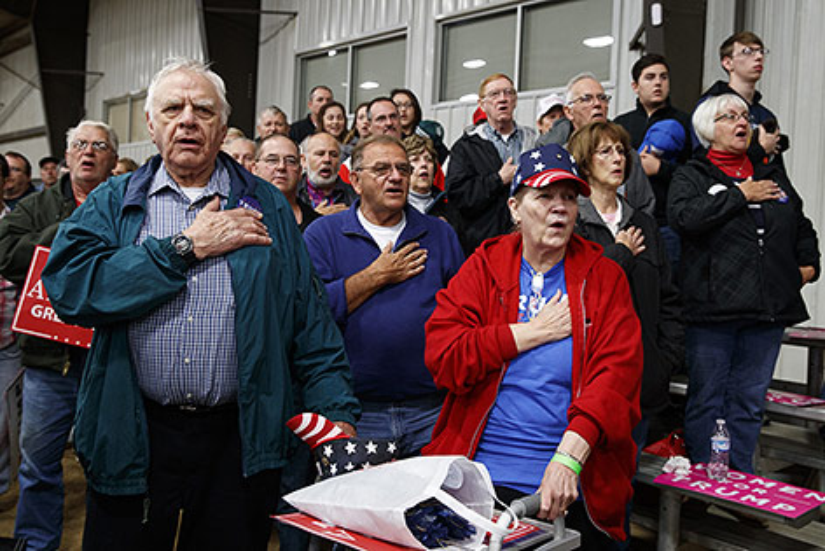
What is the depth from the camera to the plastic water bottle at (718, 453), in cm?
305.5
